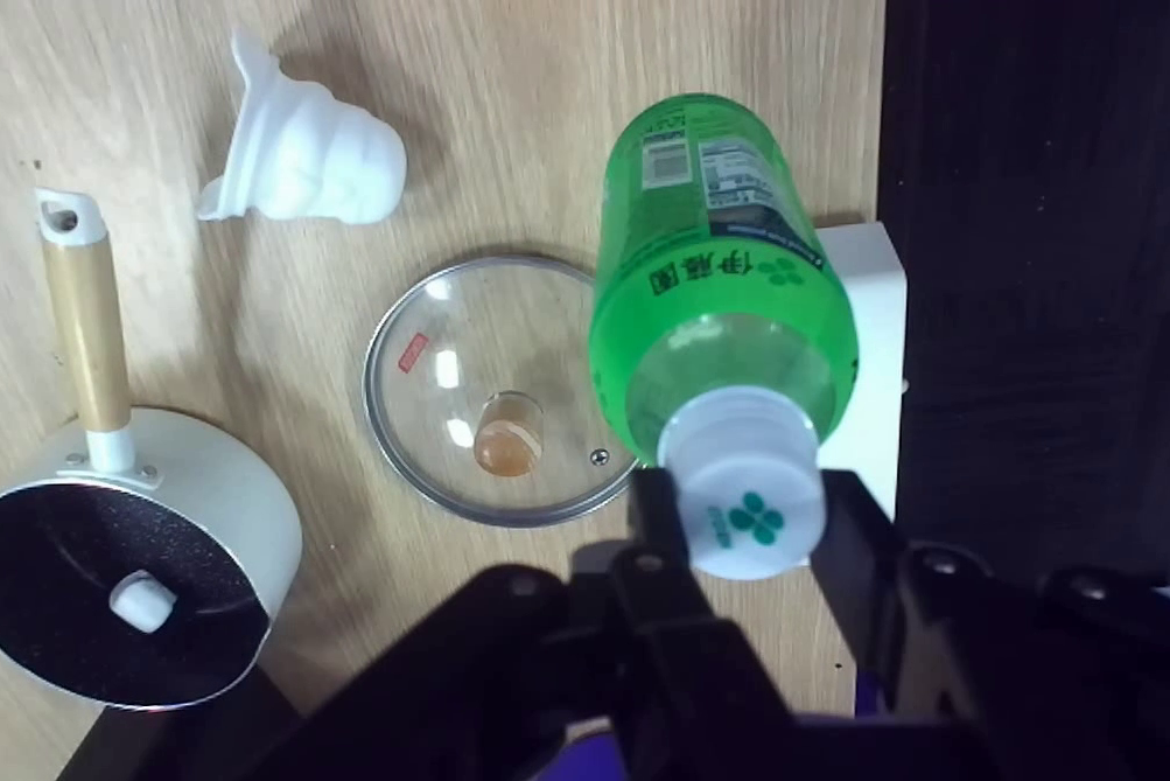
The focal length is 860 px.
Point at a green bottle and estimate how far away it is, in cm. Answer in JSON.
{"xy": [719, 221], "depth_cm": 19.1}
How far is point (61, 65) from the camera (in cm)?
40.7
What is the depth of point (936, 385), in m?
1.377
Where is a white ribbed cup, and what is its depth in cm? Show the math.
Location: (328, 152)
Edges: (236, 128), (406, 161)
Apparent size = √((406 − 236)² + (161 − 128)²) = 173 px
Real size ≈ 7.4 cm
Distance = focal length × real size / apparent size = 860 × 7.4 / 173 = 36.8 cm
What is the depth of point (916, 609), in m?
0.119
